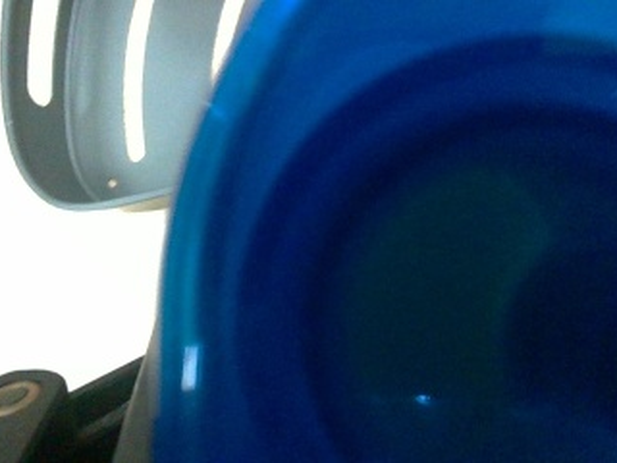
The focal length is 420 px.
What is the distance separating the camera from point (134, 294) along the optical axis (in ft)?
0.66

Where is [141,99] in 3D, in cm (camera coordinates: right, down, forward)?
(-7.7, -6.1, 19.6)

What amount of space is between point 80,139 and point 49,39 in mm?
44

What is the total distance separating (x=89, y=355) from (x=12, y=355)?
38mm

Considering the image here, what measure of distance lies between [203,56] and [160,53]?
0.065 feet

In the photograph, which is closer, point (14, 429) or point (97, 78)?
point (14, 429)

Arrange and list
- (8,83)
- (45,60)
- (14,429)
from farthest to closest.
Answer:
(45,60) > (8,83) > (14,429)

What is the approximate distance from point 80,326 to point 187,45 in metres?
0.14

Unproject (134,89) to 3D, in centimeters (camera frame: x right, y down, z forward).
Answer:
(-8.0, -6.6, 19.6)

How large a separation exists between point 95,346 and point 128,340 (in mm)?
16

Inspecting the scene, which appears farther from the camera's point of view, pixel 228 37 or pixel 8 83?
pixel 228 37

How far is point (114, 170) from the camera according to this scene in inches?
7.82

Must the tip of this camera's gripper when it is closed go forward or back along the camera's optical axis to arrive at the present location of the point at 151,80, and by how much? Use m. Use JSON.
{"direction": "forward", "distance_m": 0.085}

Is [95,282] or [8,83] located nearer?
[8,83]

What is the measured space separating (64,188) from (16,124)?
0.098ft

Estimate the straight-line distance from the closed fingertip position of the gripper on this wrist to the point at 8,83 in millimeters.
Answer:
151

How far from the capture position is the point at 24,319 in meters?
0.21

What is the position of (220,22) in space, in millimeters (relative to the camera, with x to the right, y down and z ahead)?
(-40, -96, 193)

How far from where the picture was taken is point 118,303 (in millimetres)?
202

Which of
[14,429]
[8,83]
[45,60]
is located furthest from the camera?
[45,60]

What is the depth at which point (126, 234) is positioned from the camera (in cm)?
20.1

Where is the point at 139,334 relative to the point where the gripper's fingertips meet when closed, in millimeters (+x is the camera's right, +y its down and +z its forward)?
(-95, 47, 91)

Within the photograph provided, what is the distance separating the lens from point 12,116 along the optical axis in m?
0.17

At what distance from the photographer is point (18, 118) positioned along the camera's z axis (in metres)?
0.17

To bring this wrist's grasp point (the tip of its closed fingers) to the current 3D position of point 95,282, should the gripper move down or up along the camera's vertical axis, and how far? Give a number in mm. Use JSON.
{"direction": "down", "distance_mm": 22}

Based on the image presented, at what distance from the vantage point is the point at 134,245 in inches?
7.90

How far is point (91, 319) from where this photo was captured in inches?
8.01
